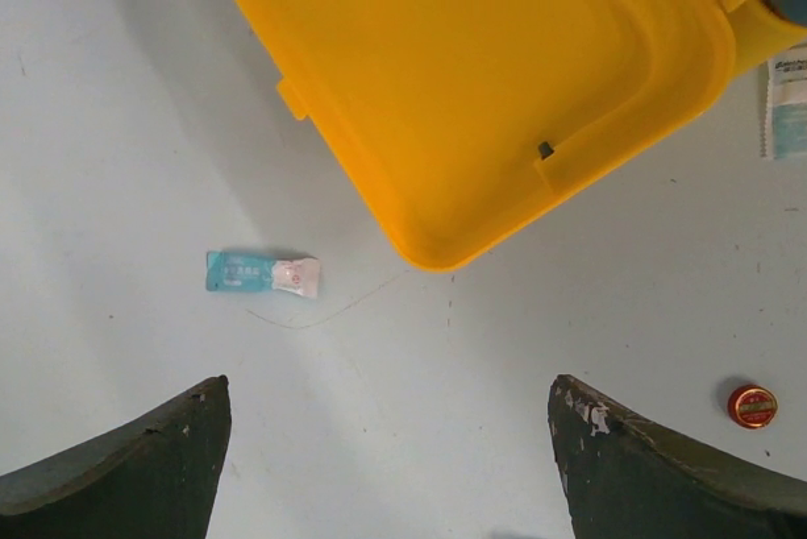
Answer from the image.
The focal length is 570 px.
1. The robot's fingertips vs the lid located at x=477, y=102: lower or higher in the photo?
lower
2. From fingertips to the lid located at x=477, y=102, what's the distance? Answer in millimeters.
172mm
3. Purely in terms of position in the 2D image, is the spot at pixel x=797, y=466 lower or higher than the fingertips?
lower
